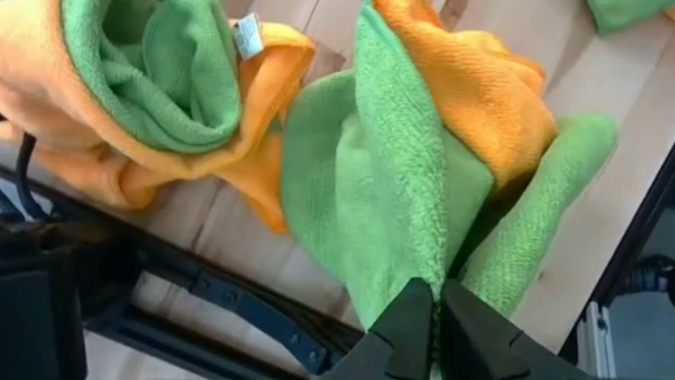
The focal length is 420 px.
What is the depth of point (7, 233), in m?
0.206
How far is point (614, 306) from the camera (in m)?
0.375
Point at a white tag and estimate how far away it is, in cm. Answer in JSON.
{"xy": [244, 31], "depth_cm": 24.4}
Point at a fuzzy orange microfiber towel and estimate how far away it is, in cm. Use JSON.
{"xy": [42, 97], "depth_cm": 21.0}
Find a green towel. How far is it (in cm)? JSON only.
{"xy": [146, 34], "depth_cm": 23.1}
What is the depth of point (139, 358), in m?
0.315
